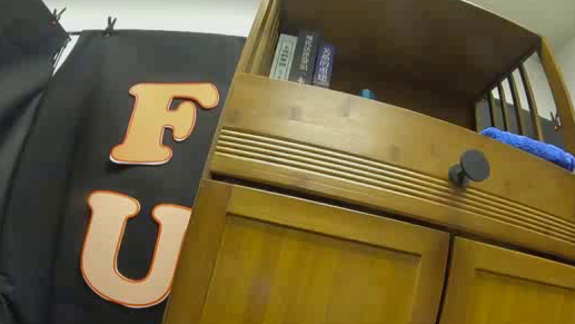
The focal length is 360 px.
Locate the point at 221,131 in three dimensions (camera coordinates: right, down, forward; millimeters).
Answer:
(-69, -38, 380)

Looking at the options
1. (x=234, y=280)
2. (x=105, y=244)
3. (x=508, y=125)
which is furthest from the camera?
(x=105, y=244)

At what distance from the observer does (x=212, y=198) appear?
33.3 cm

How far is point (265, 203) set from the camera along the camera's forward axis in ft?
1.102

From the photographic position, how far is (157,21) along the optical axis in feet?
4.128

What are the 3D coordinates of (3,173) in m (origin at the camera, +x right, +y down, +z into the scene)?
(-0.756, -0.007, 0.745)

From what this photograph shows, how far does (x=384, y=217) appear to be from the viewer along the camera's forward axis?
348 mm

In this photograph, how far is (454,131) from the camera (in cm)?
41.4

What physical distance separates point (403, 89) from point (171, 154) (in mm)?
651

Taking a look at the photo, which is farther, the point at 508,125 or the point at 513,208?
the point at 508,125

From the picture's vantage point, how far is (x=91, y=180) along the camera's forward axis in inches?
35.12

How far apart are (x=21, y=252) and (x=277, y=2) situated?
0.942 meters

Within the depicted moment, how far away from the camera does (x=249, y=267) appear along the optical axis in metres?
0.313

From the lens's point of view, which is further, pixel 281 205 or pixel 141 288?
pixel 141 288

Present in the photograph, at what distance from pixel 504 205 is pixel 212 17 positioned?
1344 mm

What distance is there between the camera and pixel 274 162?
1.196 feet

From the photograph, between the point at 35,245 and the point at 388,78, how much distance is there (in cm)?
108.4

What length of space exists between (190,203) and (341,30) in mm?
626

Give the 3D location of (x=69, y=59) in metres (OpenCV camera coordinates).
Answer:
(-0.724, -0.449, 1.036)

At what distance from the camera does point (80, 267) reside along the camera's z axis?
0.804 m

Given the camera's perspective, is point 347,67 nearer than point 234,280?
No

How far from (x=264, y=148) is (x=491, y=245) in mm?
284

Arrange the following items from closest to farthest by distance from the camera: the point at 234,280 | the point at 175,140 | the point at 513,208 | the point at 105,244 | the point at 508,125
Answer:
the point at 234,280 → the point at 513,208 → the point at 508,125 → the point at 105,244 → the point at 175,140
